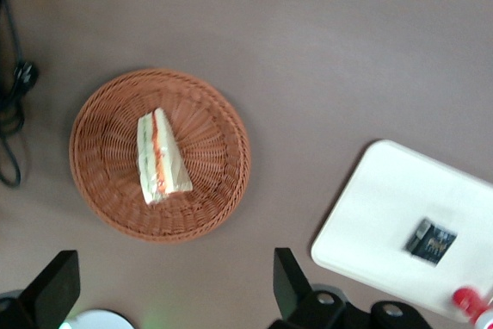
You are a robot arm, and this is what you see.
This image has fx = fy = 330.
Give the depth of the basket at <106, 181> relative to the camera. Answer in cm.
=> 58.2cm
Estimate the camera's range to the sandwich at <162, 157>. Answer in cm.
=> 49.4cm
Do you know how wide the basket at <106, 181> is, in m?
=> 0.289m
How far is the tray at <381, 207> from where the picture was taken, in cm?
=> 60.9cm
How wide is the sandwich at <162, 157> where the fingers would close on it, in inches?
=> 2.7in
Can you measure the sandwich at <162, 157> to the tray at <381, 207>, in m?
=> 0.410m
